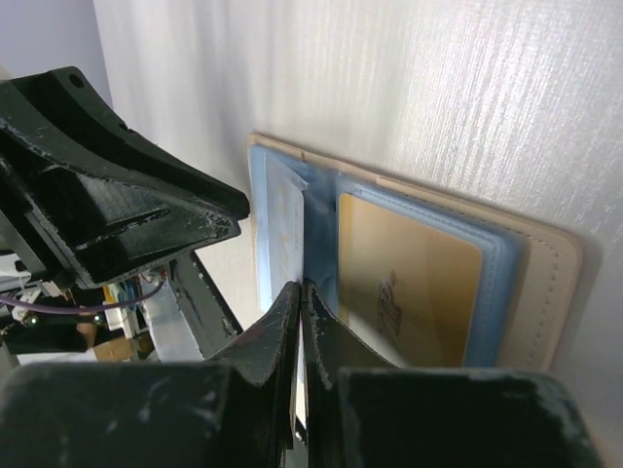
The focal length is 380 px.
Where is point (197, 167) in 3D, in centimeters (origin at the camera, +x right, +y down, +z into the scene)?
(-8.9, -5.4, 29.5)

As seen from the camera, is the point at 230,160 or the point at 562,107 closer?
the point at 562,107

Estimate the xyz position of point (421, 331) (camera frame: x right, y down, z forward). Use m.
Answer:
(0.032, 0.028, 0.112)

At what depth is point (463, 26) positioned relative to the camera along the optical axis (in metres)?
0.086

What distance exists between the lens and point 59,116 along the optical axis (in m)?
0.186

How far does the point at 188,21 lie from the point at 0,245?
6.66 inches

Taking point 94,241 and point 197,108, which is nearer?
point 94,241

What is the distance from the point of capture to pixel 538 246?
81 millimetres

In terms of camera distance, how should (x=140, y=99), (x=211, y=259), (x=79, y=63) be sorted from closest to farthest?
1. (x=211, y=259)
2. (x=140, y=99)
3. (x=79, y=63)

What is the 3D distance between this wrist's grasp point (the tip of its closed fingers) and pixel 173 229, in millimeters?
82

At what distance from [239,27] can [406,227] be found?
136 millimetres

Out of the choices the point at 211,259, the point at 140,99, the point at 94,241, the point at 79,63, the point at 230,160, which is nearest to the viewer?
the point at 94,241

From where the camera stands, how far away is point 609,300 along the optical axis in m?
0.072

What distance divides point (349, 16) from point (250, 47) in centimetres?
7.5

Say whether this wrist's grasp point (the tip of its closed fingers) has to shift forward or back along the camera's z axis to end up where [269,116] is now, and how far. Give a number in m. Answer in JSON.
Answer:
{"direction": "forward", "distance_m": 0.026}

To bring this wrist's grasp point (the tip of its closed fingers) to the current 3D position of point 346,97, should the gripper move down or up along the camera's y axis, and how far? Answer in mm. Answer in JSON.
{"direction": "up", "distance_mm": 67}

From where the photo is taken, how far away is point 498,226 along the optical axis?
0.089m

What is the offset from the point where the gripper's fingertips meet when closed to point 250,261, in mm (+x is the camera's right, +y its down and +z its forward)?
(-35, -5, 92)

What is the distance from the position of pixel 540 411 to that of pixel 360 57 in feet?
0.358

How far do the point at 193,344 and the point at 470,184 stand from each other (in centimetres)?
44.3

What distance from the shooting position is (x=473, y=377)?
0.111 ft

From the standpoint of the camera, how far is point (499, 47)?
3.13 inches

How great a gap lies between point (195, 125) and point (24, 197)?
0.429ft

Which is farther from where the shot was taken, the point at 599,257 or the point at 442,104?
the point at 442,104

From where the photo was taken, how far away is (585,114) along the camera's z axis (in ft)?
0.227

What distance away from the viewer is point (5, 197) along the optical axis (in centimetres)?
17.3

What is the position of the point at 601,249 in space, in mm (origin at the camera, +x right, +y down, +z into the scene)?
(55, 2, 72)
